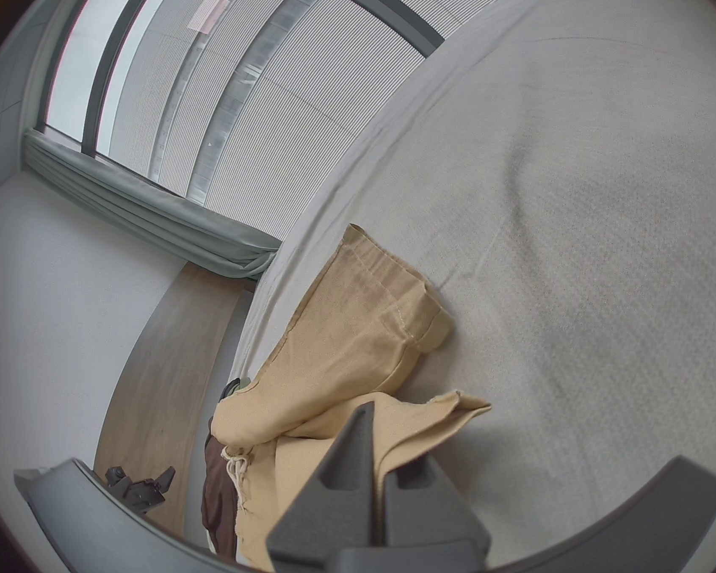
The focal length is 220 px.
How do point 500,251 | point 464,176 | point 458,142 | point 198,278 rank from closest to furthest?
point 500,251 → point 464,176 → point 458,142 → point 198,278

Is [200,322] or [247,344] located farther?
[200,322]

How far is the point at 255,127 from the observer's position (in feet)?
2.871

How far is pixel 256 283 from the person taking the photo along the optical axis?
1.341m

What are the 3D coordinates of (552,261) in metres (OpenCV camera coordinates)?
(0.083, -0.011, 0.073)

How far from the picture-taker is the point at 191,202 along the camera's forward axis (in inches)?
40.23

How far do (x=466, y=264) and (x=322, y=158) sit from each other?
112.1 centimetres

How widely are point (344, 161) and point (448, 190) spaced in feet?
2.247

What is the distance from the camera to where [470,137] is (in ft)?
0.516

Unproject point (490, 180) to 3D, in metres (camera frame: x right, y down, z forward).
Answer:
(0.086, -0.071, 0.120)

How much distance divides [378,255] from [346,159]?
0.672 meters

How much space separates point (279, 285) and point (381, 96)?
3.175 ft

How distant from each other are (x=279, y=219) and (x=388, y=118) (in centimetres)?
88.8

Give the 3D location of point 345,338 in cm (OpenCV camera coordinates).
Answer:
(-1.1, 4.5, 18.8)

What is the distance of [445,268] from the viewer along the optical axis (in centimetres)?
12.7

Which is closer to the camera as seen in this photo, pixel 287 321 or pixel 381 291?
pixel 381 291

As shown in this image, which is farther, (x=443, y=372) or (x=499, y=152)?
(x=499, y=152)

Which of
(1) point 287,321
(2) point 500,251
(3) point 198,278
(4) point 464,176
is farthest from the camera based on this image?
(3) point 198,278

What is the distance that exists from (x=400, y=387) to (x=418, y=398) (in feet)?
0.038

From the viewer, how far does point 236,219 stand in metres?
1.162

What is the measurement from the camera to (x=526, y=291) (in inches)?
3.13

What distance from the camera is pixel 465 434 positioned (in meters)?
0.077

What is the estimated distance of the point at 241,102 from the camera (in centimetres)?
78.5
